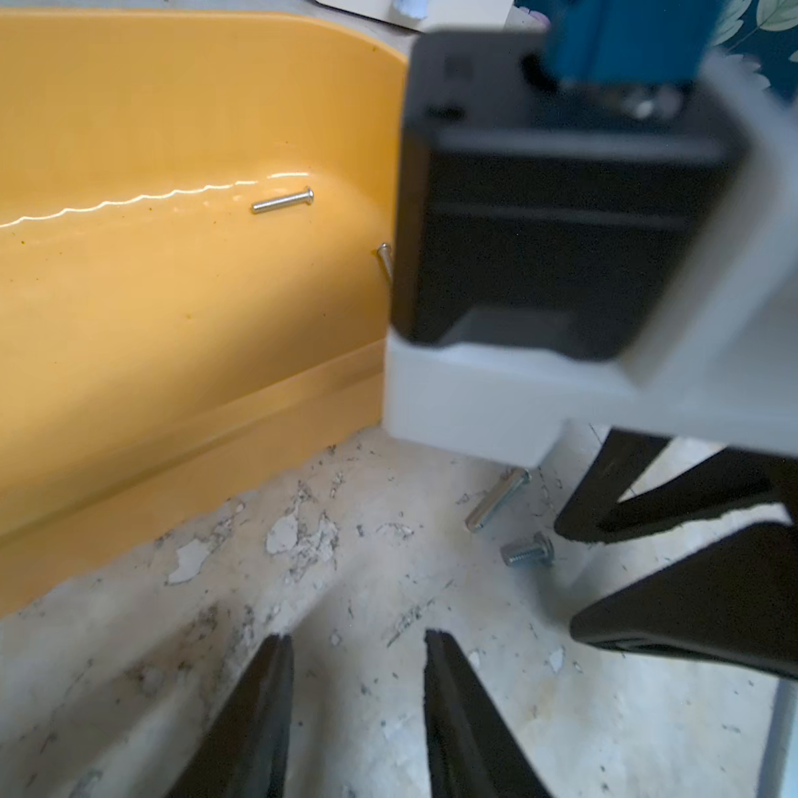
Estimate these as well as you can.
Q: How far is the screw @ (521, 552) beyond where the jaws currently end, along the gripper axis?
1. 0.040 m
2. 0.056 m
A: 2. 0.056 m
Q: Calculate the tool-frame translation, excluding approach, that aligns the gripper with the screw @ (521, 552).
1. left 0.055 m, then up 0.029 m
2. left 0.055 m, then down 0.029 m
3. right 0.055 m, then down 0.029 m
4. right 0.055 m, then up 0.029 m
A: 3. right 0.055 m, then down 0.029 m
